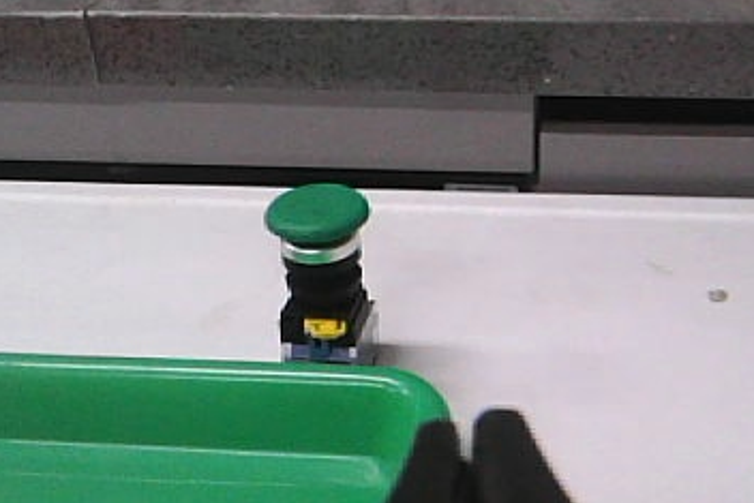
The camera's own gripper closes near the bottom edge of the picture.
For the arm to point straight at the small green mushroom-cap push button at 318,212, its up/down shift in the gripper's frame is 6 cm down.
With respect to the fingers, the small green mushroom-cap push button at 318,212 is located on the left.
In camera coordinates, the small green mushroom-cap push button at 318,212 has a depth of 38 cm.
